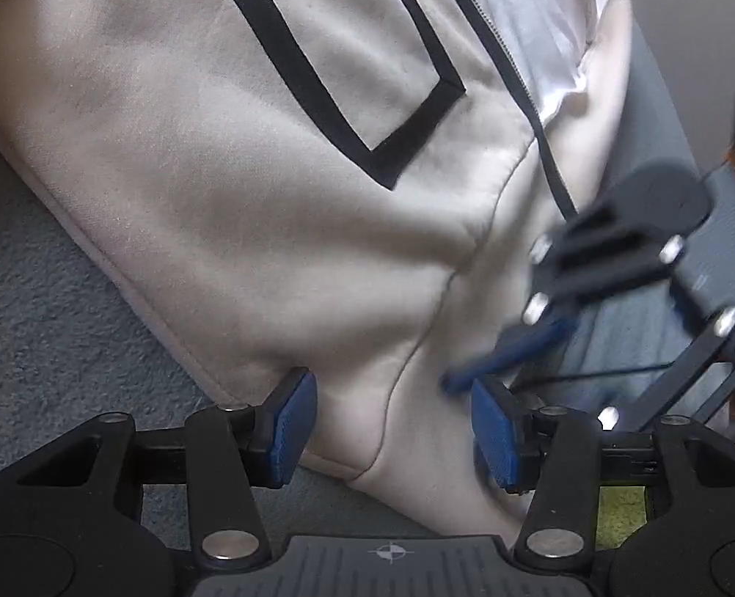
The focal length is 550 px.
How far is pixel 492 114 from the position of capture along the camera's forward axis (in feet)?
0.95

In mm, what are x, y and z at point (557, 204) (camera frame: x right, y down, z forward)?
(125, -61, 343)

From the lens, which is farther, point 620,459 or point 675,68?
point 675,68

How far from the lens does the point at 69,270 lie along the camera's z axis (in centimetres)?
12.0

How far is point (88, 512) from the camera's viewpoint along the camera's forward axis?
2.55 inches

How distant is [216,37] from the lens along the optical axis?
153 mm

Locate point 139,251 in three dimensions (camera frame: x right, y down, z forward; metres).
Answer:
(-0.058, -0.011, 0.131)

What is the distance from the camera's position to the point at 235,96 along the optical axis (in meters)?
0.16

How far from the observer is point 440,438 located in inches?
8.39

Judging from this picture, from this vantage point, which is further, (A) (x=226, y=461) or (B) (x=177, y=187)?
(B) (x=177, y=187)

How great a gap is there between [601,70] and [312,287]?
0.43 metres

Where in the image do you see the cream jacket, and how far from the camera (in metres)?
(185,67), 0.144 metres

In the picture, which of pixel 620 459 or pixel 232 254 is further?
pixel 232 254

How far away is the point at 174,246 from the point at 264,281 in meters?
0.03

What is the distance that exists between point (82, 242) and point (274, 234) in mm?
60

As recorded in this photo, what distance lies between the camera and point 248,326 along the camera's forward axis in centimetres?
15.4

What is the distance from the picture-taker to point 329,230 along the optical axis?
0.18m
